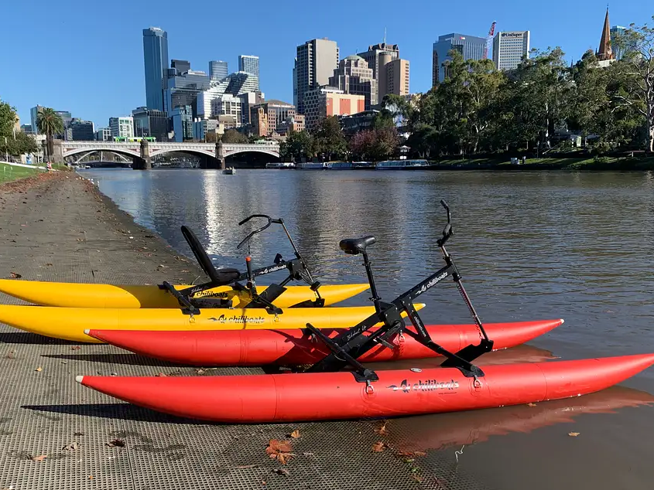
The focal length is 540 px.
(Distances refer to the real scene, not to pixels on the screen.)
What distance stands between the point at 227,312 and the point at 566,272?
9382 mm

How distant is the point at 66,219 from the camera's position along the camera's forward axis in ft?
68.7

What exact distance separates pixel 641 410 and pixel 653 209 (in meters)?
24.1

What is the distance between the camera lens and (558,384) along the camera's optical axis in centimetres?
594

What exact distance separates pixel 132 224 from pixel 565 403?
19.8m

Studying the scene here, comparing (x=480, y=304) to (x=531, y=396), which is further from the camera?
(x=480, y=304)

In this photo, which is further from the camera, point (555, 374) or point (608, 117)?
point (608, 117)

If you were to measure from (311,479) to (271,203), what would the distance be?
33.6 m

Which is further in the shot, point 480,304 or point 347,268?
point 347,268

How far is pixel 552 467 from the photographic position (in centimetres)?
489

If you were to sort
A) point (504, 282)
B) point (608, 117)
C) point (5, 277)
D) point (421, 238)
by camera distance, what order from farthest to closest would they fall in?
point (608, 117)
point (421, 238)
point (504, 282)
point (5, 277)

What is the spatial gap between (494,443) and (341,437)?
1500mm

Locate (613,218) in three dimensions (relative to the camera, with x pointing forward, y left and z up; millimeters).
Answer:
(23400, -12204, 1128)

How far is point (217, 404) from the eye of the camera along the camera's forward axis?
476 cm

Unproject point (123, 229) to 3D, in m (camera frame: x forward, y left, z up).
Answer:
(19.51, 7.34, 0.54)

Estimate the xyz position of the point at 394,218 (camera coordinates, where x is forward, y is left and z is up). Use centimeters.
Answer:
(2614, -322, 127)

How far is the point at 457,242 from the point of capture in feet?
59.8

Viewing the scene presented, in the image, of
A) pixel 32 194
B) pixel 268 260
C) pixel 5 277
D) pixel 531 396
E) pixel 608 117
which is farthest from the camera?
pixel 608 117

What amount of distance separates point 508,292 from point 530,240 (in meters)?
7.56

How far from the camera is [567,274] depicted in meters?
13.0

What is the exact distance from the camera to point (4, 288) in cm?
736

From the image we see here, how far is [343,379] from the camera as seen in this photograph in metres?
5.19

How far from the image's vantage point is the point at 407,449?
4978 millimetres
